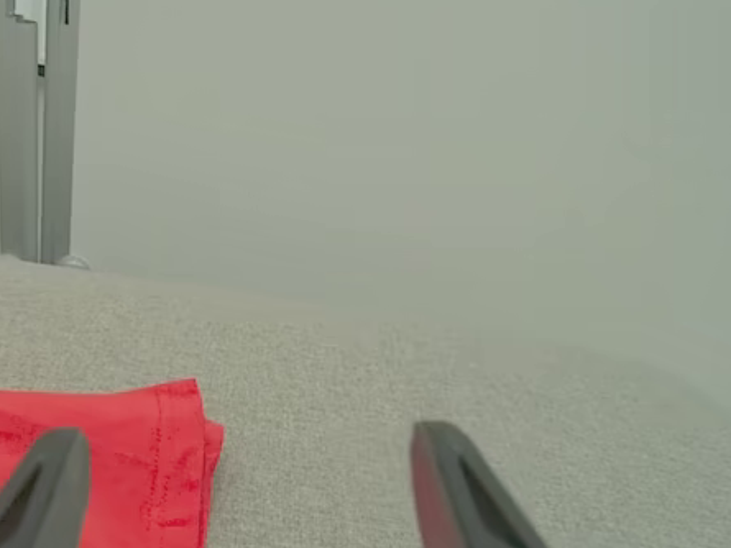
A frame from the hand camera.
Query: Work out how far pixel (455, 301) is from the camera's viewpoint.
1) 28.9 cm
2) 156.1 cm
3) 89.0 cm
4) 50.7 cm
Result: 3
Query: Of pixel (43, 217) and pixel (257, 373), is the latter farther from the camera?
1) Yes
2) No
Result: 2
Query: depth from camera for pixel (613, 309)
1) 91.4 cm
2) 136.4 cm
Result: 1
Query: How far off is pixel (324, 200) from whoever took this picture?
1) 43.1 cm
2) 83.4 cm
Result: 2
